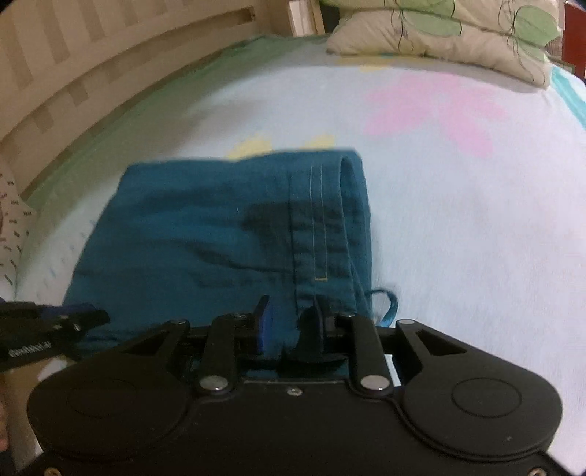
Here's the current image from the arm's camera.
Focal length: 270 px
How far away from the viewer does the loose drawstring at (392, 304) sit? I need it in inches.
roughly 6.4 inches

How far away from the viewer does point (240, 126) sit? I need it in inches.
roughly 15.0 inches

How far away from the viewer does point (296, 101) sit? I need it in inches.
roughly 15.7 inches

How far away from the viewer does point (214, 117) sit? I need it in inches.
roughly 17.2 inches

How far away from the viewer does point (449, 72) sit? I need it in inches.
roughly 15.7 inches

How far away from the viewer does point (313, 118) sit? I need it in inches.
roughly 13.4 inches

